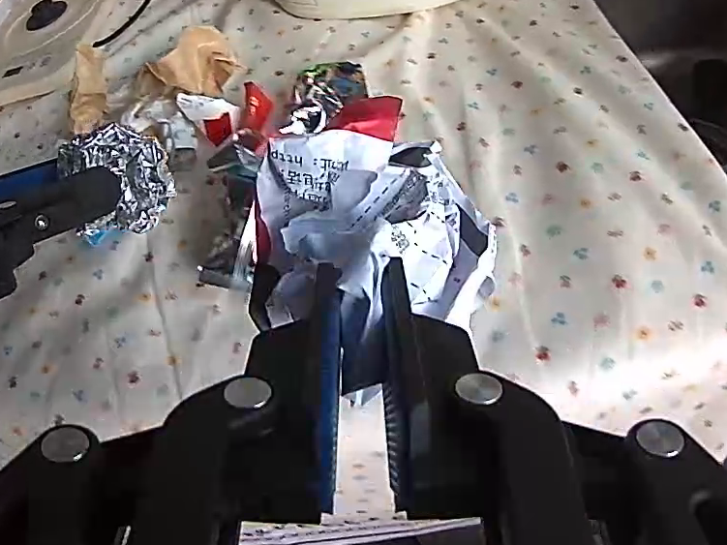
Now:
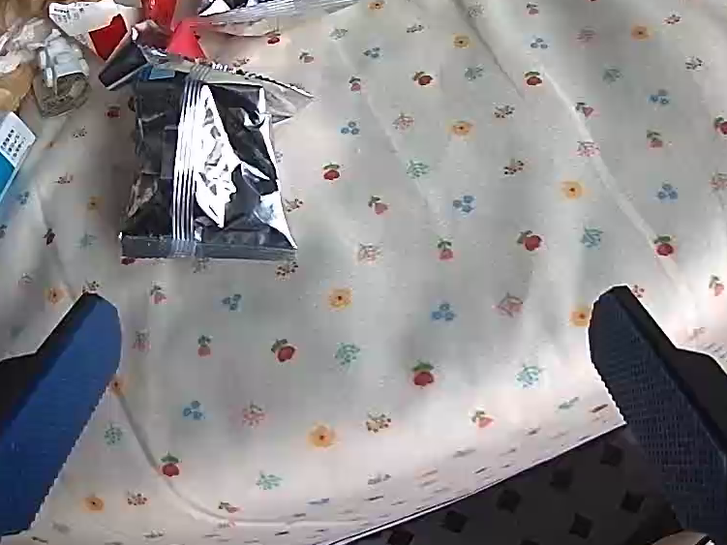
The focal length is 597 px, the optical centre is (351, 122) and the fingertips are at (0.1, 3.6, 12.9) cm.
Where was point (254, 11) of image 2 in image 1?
[321, 136]
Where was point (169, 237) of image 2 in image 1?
[231, 276]
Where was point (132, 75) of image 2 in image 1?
[228, 166]
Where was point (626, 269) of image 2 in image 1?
[512, 362]
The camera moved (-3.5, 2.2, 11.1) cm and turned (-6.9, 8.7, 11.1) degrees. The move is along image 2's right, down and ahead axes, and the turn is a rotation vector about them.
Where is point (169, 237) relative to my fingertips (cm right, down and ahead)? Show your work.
In image 1: (231, 276)
Lens distortion: small
With the camera's turn undone = (231, 276) rotated by (6.9, -8.7, -11.1) degrees = (164, 235)
Parallax in x = 164 - 169 = -5 px, too small to triangulate
Depth by eye ≈ 20.1 cm
Right of the camera ≈ -6.4 cm
Down from the camera ≈ 4.0 cm
Offset = (right, down, depth) - fingertips = (-6.4, 4.0, 20.1) - (0.1, 3.6, 12.9) = (-6.5, 0.4, 7.2) cm
Would closing now pinch that exact spot? no
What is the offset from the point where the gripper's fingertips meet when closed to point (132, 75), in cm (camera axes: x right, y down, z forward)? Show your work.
In image 1: (228, 166)
Lens distortion: too large to triangulate
Depth by eye ≈ 22.0 cm
Right of the camera ≈ -8.5 cm
Down from the camera ≈ -1.9 cm
Offset = (right, down, depth) - fingertips = (-8.5, -1.9, 22.0) - (0.1, 3.6, 12.9) = (-8.6, -5.5, 9.1) cm
Would closing now pinch that exact spot? no
